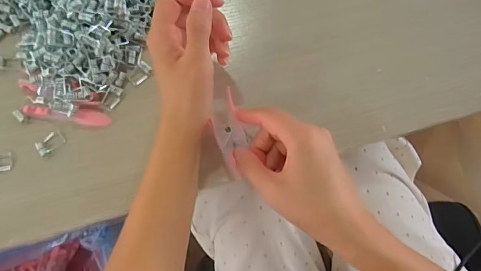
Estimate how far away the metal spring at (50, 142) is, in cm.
34.1
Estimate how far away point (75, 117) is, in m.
0.34
